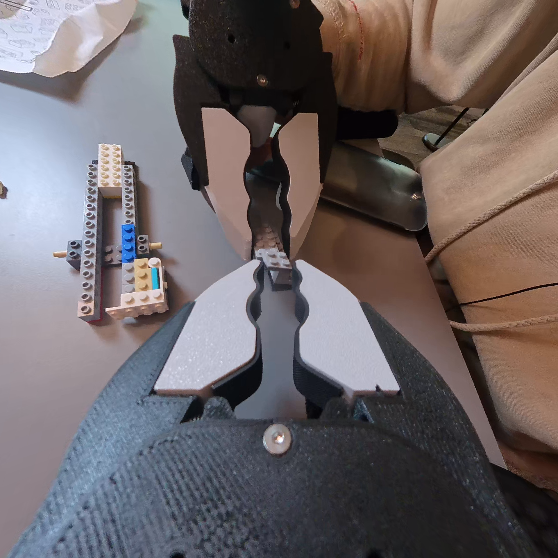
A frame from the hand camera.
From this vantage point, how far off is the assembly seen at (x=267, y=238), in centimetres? About 16.3 centimetres.
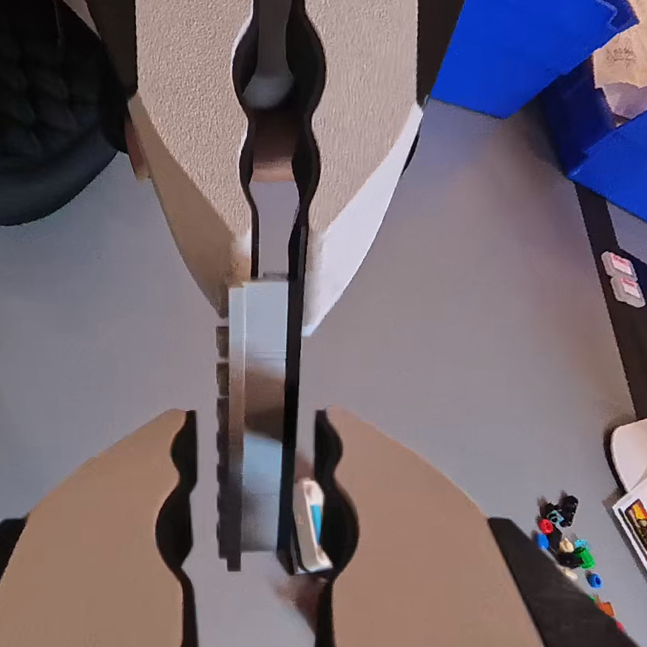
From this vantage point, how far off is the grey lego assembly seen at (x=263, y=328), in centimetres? About 12.5 centimetres.
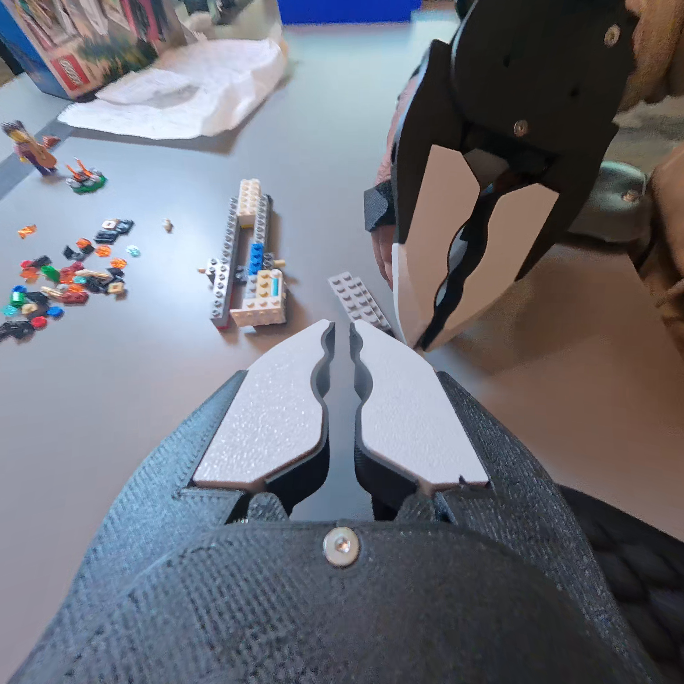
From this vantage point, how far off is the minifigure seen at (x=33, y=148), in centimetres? About 29.1 centimetres.
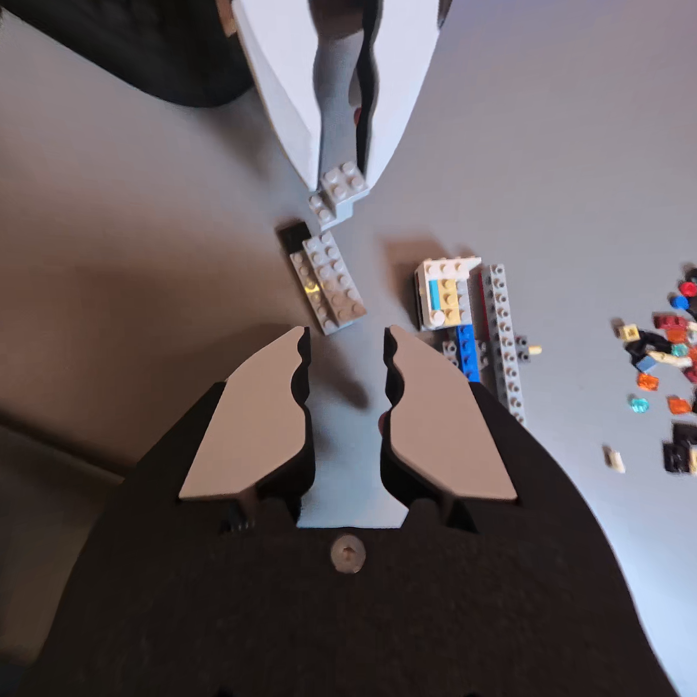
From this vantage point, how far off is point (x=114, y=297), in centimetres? About 15.7 centimetres.
